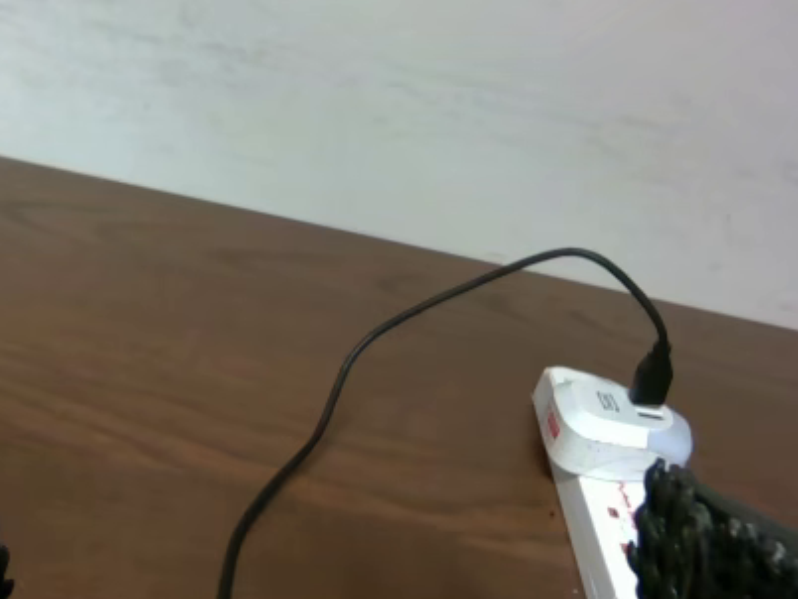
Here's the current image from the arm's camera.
What left-right shift would put the TCP in line with the white power strip at pixel (598, 502)? No need to be exact. Tell me briefly. -> Looks like 146 millimeters right.
How far must the jaws travel forward to reach the level of the white power strip at pixel (598, 502)? No need to be exact. Tell me briefly. -> Approximately 182 millimeters.
